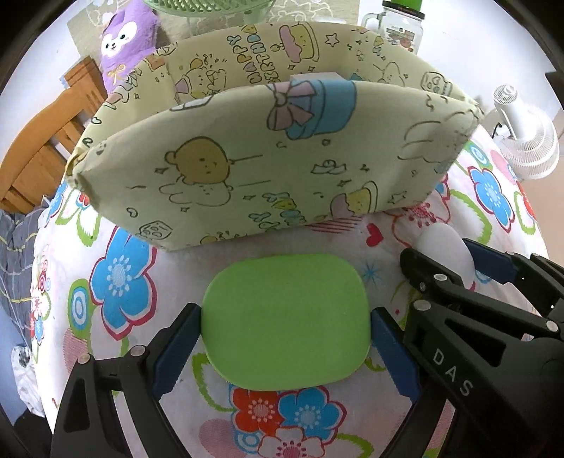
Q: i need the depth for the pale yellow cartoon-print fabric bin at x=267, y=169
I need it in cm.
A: 7.9
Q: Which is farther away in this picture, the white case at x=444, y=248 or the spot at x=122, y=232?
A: spot at x=122, y=232
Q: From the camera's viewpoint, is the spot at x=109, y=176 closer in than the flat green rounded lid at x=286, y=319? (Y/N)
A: Y.
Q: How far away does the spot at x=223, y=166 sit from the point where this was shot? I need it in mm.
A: 72
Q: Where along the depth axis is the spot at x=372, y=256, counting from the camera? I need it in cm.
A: 13.4
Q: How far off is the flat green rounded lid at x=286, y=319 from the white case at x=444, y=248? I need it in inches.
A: 4.3
